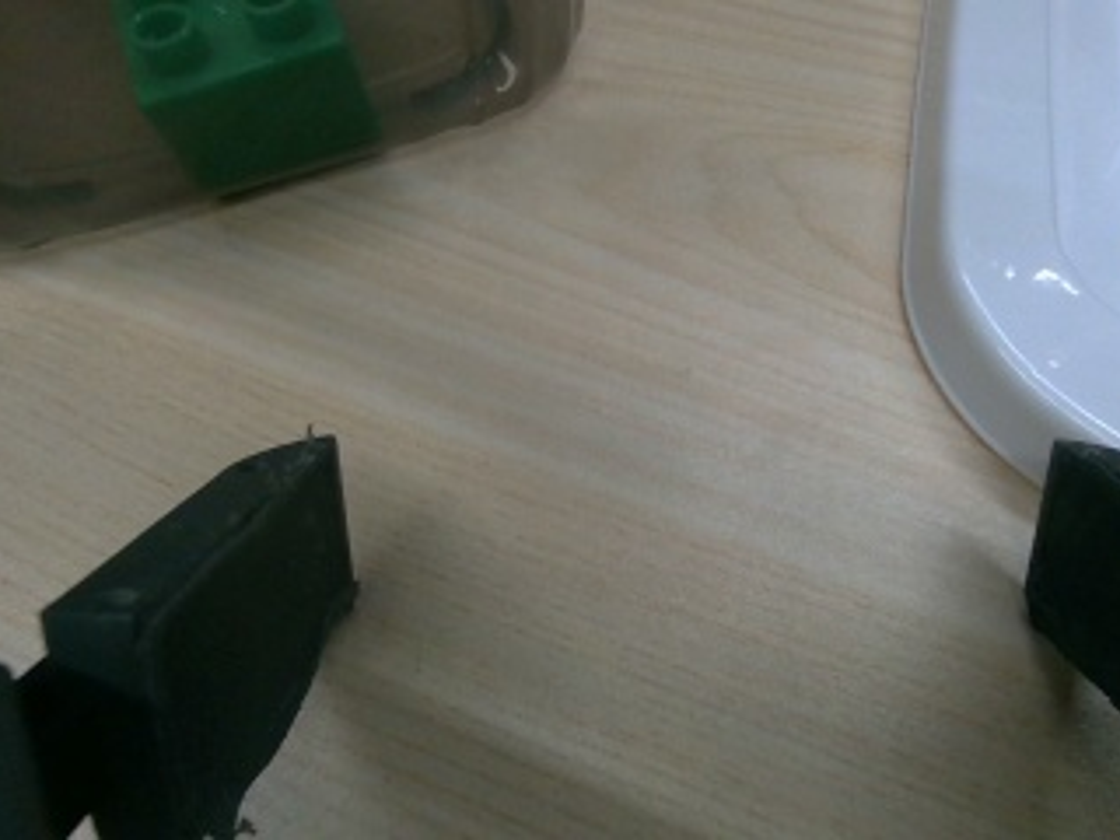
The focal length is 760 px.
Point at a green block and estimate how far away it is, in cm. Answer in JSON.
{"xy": [250, 96], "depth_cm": 11.5}
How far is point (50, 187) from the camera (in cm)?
12.9
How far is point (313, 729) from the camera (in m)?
0.090
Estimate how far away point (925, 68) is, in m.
0.140
